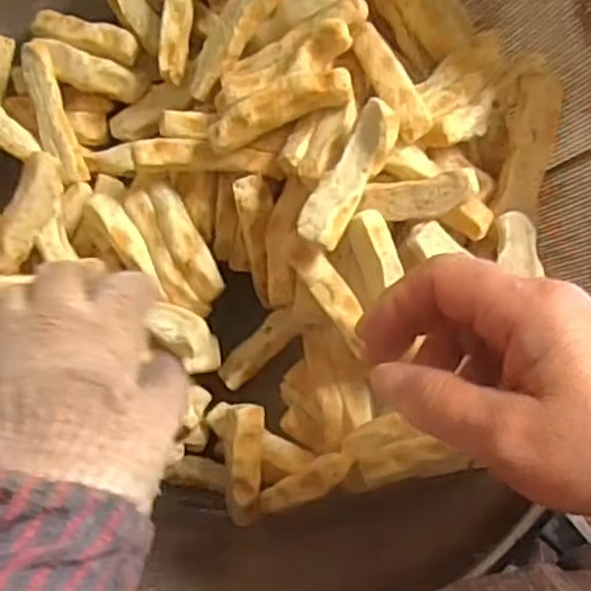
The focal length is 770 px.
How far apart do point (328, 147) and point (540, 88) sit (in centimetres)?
10.5

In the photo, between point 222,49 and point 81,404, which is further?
point 222,49

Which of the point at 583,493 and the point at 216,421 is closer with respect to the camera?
the point at 583,493

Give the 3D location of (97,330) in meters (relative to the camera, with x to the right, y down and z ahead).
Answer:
(-0.090, 0.017, 0.351)

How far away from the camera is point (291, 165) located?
1.272 feet

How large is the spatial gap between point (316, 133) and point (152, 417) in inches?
6.35

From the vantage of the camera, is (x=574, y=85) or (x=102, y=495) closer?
(x=102, y=495)

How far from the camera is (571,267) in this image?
381mm

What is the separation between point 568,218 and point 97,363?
239mm

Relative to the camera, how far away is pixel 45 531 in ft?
1.01

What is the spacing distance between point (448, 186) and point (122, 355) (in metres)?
0.17

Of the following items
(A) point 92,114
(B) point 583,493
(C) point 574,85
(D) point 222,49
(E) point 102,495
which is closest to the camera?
(B) point 583,493

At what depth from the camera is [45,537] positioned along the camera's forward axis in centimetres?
30.7

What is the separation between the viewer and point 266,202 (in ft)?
1.35

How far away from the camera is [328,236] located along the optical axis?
0.37 meters

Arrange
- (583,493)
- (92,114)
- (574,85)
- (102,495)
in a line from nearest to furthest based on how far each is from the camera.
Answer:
(583,493) < (102,495) < (574,85) < (92,114)

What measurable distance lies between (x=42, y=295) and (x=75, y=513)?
10.7 cm

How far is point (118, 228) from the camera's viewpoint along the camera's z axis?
43.2cm

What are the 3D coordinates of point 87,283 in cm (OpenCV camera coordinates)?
(-9.8, -0.5, 36.8)

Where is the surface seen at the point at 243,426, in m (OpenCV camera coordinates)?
(-0.029, 0.072, 0.414)

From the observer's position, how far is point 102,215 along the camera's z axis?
43.1cm

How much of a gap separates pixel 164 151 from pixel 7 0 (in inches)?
6.41

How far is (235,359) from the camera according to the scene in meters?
0.45
